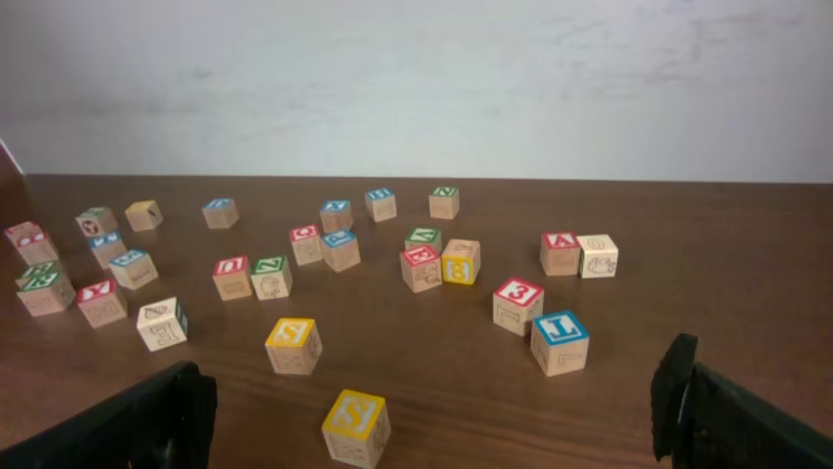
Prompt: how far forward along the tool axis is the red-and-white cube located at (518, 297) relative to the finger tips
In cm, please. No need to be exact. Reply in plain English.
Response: Approximately 21 cm.

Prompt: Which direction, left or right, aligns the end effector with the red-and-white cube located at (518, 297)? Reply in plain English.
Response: Hmm, right.

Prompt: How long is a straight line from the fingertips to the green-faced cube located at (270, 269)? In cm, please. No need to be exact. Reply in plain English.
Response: My estimate: 34 cm.

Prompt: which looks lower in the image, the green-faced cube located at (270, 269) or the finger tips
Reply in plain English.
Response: The finger tips are lower in the image.

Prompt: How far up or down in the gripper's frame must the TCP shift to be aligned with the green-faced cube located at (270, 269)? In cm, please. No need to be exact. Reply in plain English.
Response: It's 13 cm down.

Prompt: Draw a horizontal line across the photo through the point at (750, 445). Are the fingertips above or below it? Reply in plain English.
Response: In the photo, the fingertips are above the point at (750, 445).

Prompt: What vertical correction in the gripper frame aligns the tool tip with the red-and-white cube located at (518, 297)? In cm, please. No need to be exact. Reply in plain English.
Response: Go 11 cm down.

